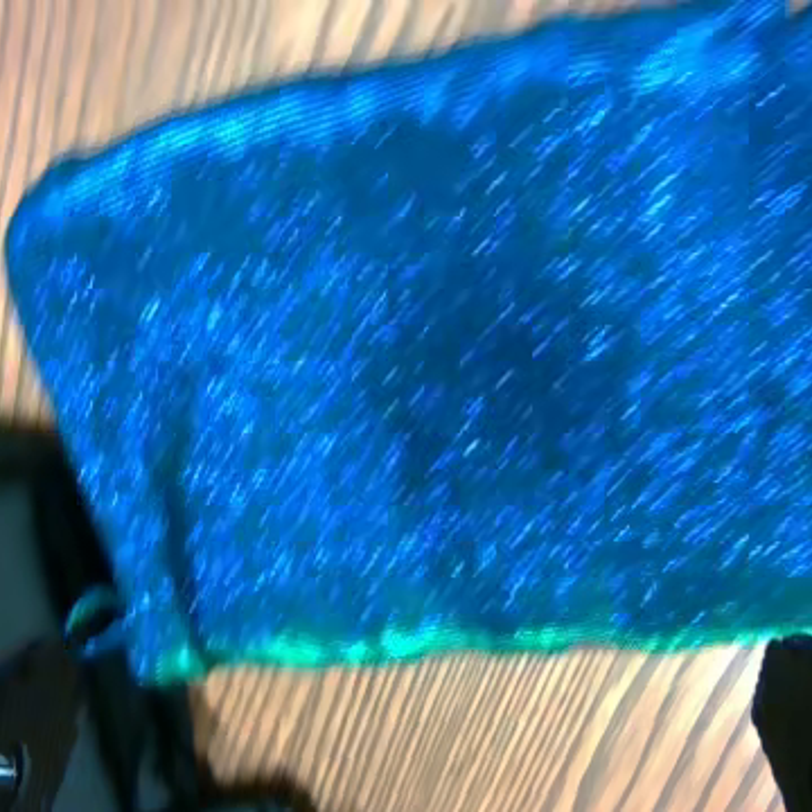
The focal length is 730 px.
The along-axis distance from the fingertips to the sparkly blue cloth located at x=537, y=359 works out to 113 mm.
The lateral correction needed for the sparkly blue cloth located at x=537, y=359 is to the right.
